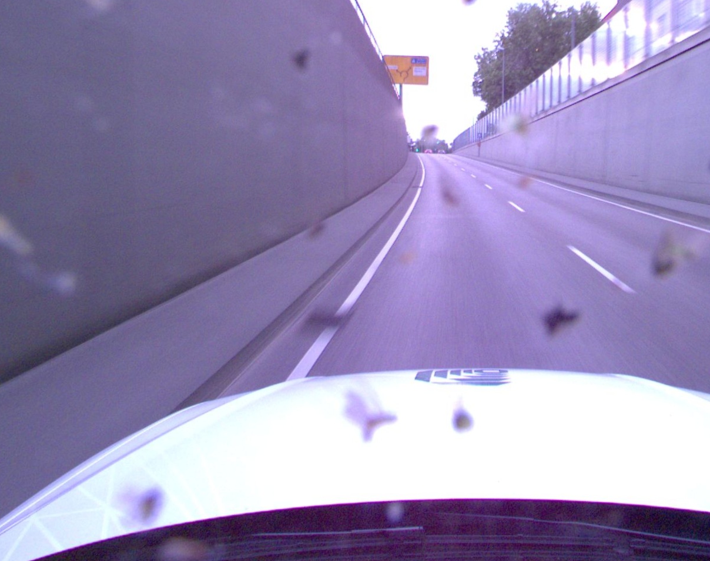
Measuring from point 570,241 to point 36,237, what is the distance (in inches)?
332

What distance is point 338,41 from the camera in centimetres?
1304

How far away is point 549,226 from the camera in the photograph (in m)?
12.2

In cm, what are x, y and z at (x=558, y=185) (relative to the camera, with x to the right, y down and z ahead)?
(982, -428, 2569)

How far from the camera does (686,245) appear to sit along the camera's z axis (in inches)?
359

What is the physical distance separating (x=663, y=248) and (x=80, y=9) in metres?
9.31

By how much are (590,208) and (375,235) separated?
7.99m

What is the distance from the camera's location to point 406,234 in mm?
11442

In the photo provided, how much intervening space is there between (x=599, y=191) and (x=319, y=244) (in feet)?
51.3

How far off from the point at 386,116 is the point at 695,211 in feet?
48.8

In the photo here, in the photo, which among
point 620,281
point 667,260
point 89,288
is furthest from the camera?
point 667,260

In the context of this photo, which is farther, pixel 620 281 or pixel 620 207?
pixel 620 207

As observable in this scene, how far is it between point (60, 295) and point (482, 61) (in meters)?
75.4

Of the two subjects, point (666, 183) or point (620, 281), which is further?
point (666, 183)

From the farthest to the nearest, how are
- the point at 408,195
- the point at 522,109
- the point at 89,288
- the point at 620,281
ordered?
the point at 522,109 → the point at 408,195 → the point at 620,281 → the point at 89,288

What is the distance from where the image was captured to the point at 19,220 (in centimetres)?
395

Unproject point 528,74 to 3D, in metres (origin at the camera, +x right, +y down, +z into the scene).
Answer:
(21.37, -24.46, 64.15)

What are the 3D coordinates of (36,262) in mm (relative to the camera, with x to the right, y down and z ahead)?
(-1980, -164, 4138)

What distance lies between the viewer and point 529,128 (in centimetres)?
4079

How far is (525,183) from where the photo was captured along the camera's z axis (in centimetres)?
2810

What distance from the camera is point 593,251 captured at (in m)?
8.98

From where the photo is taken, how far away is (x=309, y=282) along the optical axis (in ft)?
21.6

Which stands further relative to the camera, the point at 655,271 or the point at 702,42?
the point at 702,42
